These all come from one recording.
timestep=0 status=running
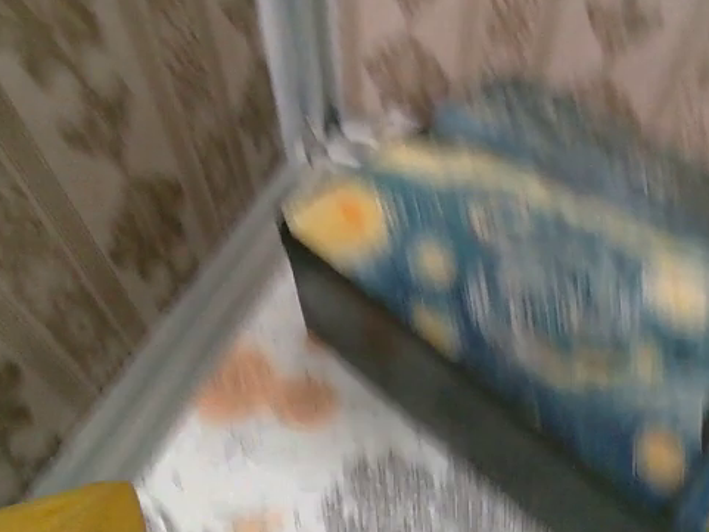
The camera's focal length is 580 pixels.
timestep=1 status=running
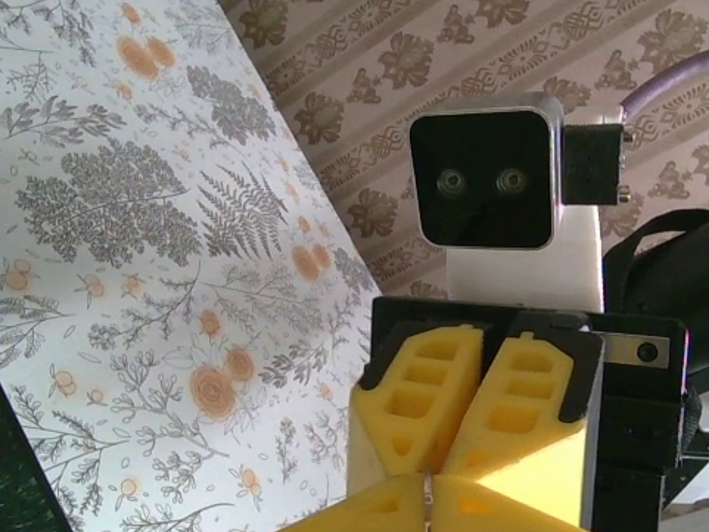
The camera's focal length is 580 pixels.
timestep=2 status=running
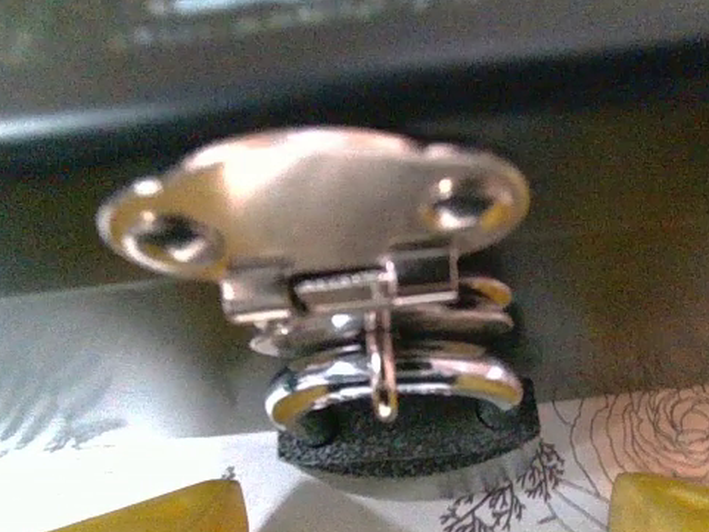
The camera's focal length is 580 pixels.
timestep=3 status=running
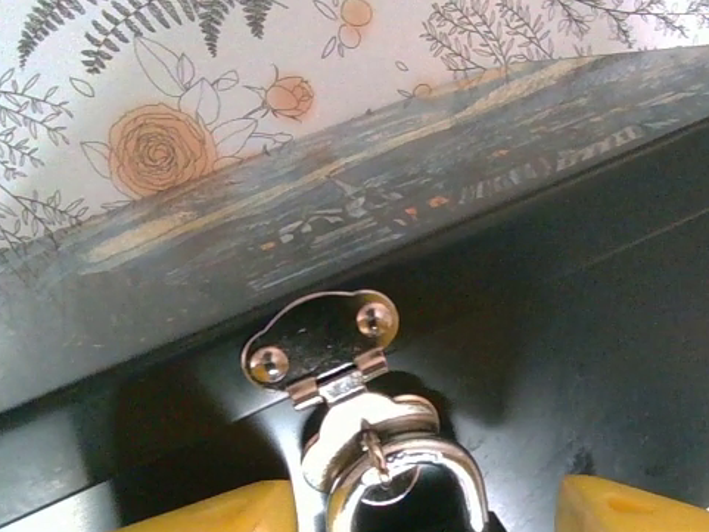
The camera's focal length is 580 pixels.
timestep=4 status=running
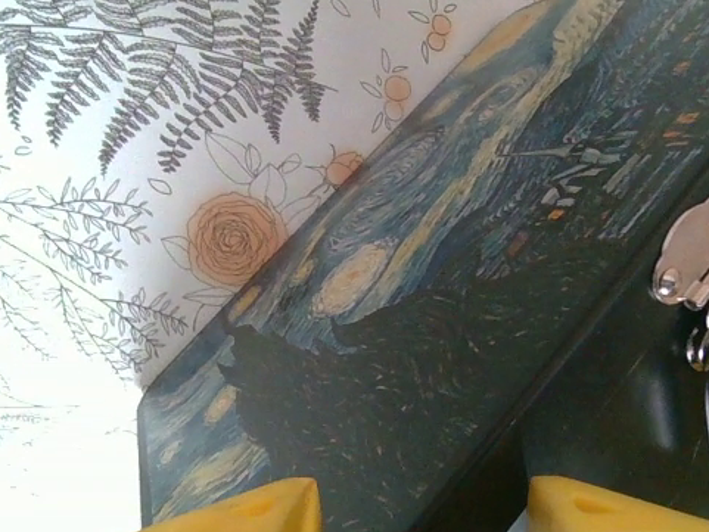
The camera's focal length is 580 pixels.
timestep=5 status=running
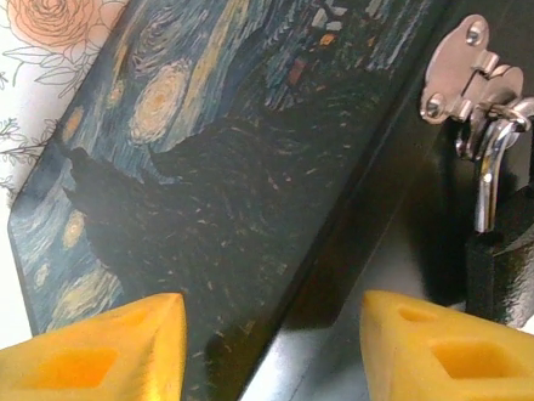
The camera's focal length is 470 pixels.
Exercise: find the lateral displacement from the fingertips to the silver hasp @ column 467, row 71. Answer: 1.5 inches to the right, roughly.
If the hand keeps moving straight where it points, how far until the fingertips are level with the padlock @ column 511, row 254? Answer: About 0.6 inches along the axis.
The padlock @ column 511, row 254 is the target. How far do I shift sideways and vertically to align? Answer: Correction is 2.1 inches to the right and 0.1 inches up.
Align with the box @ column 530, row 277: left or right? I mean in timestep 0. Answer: Right.
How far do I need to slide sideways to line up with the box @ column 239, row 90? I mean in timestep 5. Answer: It's 0.3 inches to the left.
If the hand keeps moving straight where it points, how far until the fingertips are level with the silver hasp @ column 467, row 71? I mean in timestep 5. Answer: Approx. 0.7 inches.
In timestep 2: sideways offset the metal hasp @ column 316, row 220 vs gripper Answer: About 0.4 inches to the left, I think.
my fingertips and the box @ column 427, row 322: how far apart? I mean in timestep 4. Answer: It measures 1.7 inches.
